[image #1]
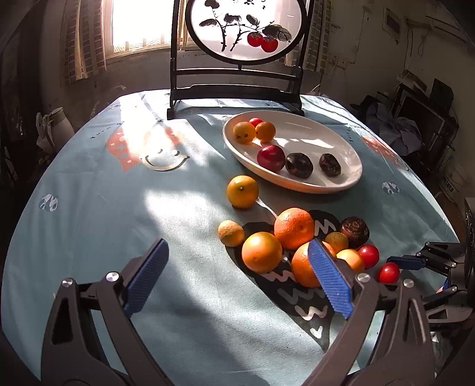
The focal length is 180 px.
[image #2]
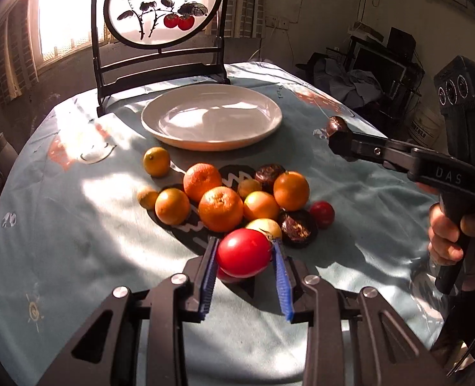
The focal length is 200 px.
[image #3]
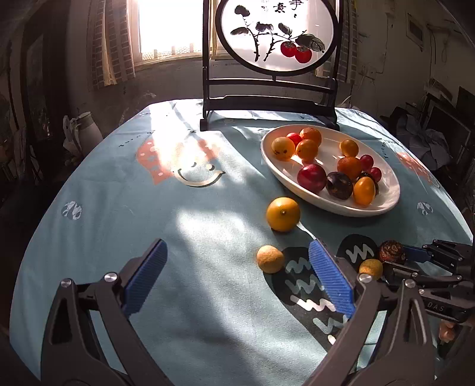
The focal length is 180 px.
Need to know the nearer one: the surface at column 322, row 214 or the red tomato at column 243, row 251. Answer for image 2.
The red tomato at column 243, row 251.
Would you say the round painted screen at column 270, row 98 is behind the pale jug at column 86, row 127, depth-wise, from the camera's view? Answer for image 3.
No.
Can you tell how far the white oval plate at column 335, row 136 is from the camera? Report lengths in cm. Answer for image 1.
About 34.8 cm from the camera.
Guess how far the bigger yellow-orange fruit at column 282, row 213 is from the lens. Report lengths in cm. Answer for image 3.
It's roughly 17.9 cm from the lens.
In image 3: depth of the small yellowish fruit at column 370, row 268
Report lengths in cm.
Looks like 14.0 cm.
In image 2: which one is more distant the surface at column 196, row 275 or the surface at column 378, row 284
Probably the surface at column 378, row 284.
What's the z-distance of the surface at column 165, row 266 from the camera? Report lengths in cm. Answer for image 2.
The depth is 17.5 cm.
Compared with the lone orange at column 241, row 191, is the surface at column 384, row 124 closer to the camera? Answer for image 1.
No.
